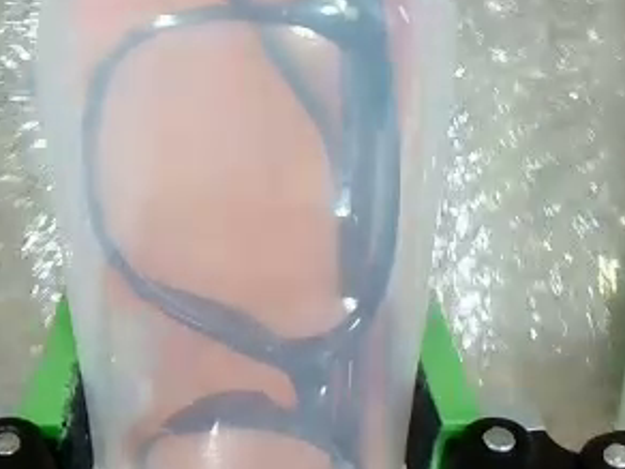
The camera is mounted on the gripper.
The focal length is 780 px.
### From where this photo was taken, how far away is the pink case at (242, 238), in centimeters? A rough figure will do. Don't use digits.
Thirteen centimetres.

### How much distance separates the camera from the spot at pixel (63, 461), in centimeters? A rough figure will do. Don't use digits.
Eleven centimetres.

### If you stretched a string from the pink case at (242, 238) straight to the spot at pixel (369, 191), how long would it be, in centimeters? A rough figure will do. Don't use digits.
Two centimetres.

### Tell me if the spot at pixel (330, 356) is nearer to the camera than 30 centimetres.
Yes.

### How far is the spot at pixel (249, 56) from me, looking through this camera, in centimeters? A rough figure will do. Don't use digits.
Twelve centimetres.

